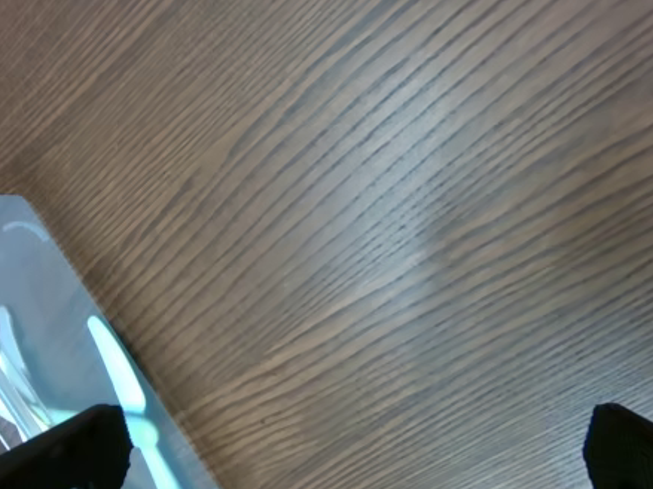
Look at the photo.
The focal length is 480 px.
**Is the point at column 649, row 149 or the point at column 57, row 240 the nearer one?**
The point at column 649, row 149.

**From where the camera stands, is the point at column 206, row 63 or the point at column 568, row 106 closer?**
The point at column 568, row 106.

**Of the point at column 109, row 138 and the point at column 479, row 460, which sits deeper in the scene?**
The point at column 109, row 138.

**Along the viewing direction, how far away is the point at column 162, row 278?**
Approx. 0.333 metres.

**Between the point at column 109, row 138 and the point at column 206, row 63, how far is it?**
Approx. 0.087 metres.

